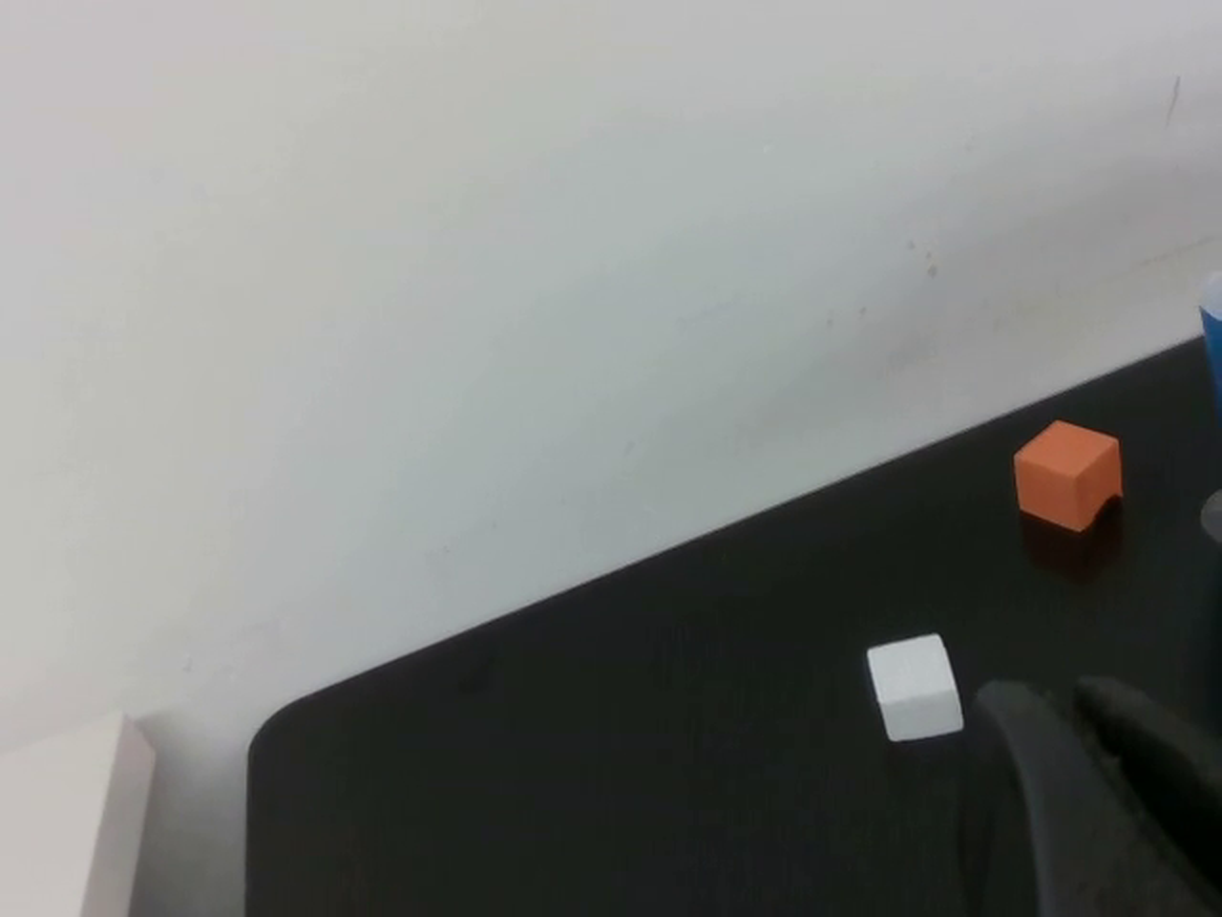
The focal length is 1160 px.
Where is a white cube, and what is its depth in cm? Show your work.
Position in the image: (909, 669)
Edges: (904, 640), (926, 737)
Apparent size = sqrt((926 - 904)^2 + (737 - 640)^2) = 99 px
True size: about 4.3 cm
Depth = focal length * true size / apparent size = 1160 * 4.3 / 99 = 50.4 cm
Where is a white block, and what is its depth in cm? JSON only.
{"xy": [73, 791], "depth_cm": 55.5}
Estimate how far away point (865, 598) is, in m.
0.597
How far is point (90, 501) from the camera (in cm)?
56.8
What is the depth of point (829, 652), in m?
0.572
